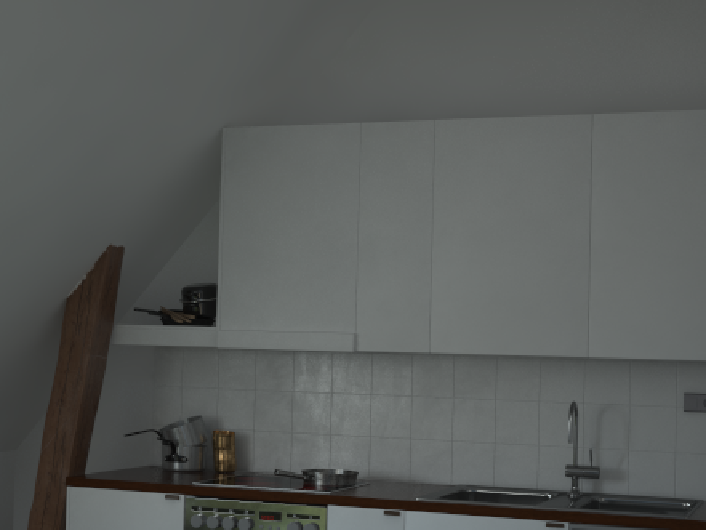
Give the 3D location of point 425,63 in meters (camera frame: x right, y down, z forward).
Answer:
(0.30, -0.85, 6.08)

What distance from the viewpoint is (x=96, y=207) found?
5487 millimetres

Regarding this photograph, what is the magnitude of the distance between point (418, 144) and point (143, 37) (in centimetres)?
124

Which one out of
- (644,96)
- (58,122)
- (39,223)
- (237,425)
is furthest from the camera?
(237,425)

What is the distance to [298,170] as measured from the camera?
5725 millimetres

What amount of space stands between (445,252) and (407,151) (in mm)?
427

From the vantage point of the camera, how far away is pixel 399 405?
236 inches

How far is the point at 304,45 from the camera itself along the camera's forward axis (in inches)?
232

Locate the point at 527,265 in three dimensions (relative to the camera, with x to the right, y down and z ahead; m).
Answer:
(0.65, 0.00, 5.41)

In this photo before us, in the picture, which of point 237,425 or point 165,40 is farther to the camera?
point 237,425

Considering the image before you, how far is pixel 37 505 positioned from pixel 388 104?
2.25 meters

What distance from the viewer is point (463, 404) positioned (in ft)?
19.4

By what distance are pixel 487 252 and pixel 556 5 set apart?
1156 mm

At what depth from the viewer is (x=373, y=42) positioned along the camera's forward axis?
6.16 m

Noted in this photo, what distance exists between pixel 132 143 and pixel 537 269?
5.24ft

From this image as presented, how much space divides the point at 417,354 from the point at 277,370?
63 centimetres

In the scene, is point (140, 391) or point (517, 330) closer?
point (517, 330)

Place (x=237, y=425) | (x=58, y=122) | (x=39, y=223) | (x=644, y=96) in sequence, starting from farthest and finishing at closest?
(x=237, y=425)
(x=644, y=96)
(x=39, y=223)
(x=58, y=122)

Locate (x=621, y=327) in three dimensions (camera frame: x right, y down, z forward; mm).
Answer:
(979, 229, 5288)

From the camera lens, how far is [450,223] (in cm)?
552

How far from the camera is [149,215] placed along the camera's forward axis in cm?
590

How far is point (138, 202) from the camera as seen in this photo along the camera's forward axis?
18.8ft
